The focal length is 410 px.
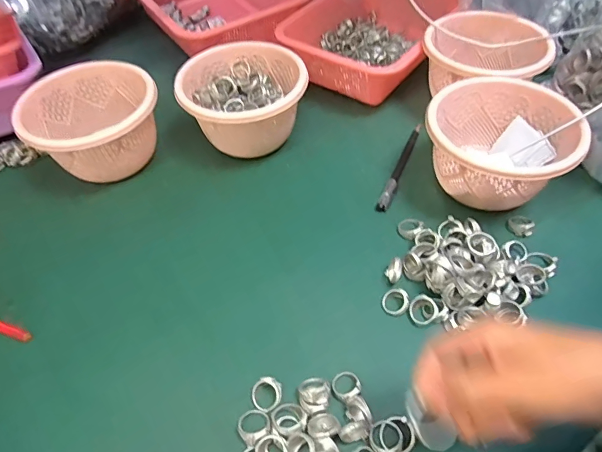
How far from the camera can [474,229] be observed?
412 millimetres

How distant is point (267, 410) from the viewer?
0.33 m

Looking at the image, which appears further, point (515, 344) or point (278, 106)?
point (278, 106)

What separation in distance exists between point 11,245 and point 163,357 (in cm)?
22.5

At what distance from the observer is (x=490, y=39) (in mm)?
562

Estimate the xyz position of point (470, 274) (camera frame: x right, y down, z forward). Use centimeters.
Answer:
(15.2, 4.4, 36.7)

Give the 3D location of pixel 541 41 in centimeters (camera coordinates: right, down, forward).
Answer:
(30.2, -23.2, 51.1)

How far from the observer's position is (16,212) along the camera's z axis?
469mm

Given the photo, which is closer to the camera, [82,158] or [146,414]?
[146,414]

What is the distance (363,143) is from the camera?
0.52 metres

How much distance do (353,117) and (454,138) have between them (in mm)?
136

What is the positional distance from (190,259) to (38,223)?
188mm

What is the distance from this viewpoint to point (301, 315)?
1.299 feet

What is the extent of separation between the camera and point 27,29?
2.131 feet

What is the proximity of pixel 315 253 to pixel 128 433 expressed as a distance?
0.22 metres

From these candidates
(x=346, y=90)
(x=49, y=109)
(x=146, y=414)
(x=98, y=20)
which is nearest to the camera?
(x=146, y=414)

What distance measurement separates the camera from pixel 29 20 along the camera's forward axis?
2.121ft

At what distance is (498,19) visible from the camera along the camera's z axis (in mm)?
541

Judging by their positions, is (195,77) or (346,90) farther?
(346,90)

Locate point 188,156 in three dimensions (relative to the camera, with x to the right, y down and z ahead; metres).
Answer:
(-0.141, -0.087, 0.519)

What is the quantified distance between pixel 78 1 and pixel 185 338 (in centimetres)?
63.0

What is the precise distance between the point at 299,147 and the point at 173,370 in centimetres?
29.6

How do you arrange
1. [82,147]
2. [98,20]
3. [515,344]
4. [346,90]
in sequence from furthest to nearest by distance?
1. [98,20]
2. [346,90]
3. [82,147]
4. [515,344]
